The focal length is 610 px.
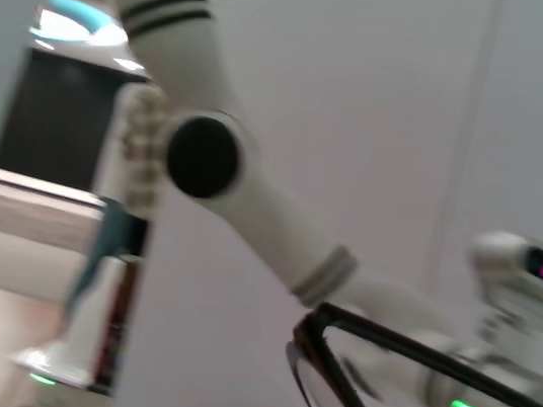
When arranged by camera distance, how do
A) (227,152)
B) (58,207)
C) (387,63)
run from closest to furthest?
1. (227,152)
2. (387,63)
3. (58,207)

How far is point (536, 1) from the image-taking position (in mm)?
721

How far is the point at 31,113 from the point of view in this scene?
10.136 ft

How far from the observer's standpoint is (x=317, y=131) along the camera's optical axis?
755mm

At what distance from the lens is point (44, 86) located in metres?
3.074

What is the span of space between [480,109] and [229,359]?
43.5 cm

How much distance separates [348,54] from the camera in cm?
75.0

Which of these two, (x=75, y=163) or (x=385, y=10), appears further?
(x=75, y=163)

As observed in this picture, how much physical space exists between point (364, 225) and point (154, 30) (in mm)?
409

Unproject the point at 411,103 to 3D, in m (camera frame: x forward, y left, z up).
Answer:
(0.737, -0.170, 0.121)

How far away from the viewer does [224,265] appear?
777mm

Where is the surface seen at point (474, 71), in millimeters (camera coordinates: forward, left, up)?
(727, -243, 159)

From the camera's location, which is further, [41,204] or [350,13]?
[41,204]

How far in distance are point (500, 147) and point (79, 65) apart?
269.6 cm

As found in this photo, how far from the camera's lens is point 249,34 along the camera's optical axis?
768 millimetres

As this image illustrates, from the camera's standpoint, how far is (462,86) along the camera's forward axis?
0.728 metres

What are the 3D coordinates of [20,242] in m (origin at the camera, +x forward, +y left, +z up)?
(2.981, 1.181, -0.184)

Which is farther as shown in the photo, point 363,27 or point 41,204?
point 41,204

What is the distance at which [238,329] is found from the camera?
0.775 meters

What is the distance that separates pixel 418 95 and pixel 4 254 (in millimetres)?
2696

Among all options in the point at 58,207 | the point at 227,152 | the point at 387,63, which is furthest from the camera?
the point at 58,207

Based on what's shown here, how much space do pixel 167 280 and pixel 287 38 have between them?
34.0cm

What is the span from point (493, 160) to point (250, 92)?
0.307m
